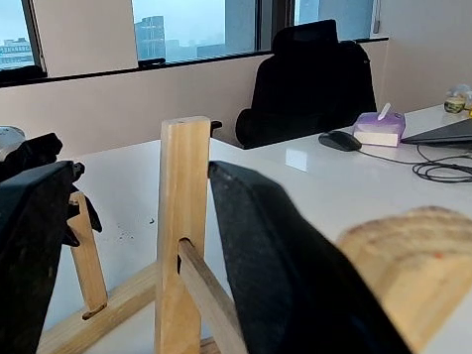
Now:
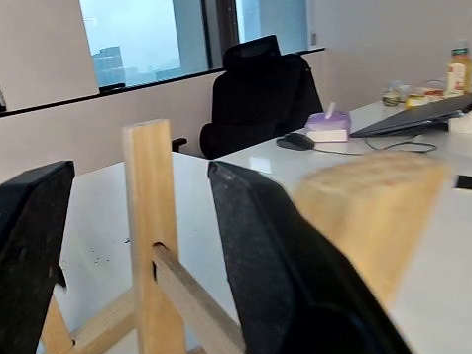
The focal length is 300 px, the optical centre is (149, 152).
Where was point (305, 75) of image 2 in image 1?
[362, 68]
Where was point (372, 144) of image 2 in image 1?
[424, 153]
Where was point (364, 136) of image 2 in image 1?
[416, 143]
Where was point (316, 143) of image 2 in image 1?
[363, 145]
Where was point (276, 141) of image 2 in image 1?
[318, 137]
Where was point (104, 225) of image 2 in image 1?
[131, 202]
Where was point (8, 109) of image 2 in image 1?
[49, 75]
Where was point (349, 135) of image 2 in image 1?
[400, 140]
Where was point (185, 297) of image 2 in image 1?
[206, 297]
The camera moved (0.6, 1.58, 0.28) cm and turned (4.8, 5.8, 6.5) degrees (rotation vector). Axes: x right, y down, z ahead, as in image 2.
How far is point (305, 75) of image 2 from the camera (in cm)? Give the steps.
Match in image 1: (362, 68)
Lens distortion: small
With the camera's turn undone = (362, 68) rotated by (-4.8, -5.8, -6.5) degrees = (307, 79)
Shift in y = 79 - 75 = 4 px, too small to triangulate
Depth by eye: about 139.9 cm
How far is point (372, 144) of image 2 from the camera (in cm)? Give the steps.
Match in image 1: (424, 153)
Lens distortion: small
With the camera's turn undone = (424, 153) rotated by (-4.8, -5.8, -6.5) degrees = (373, 150)
Shift in y = 150 - 144 = 6 px, too small to triangulate
Depth by eye: about 72.4 cm
